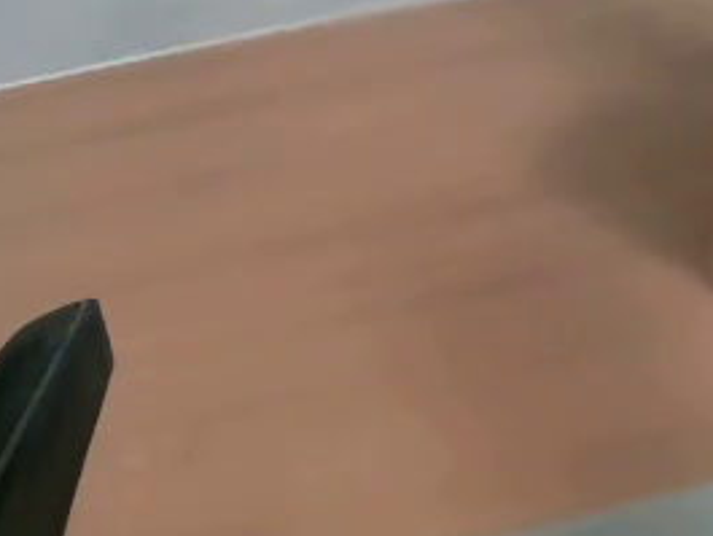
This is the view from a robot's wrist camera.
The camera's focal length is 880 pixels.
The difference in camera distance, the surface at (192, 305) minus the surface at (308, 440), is 10.4 cm.
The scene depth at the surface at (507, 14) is 86.1 cm.
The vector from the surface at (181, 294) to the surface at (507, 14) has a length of 45.0 cm.
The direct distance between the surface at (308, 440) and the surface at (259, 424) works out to 3.3 cm.
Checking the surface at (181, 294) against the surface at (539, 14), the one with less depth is the surface at (181, 294).
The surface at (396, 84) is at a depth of 78.7 cm.
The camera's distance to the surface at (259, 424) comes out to 50.5 cm.
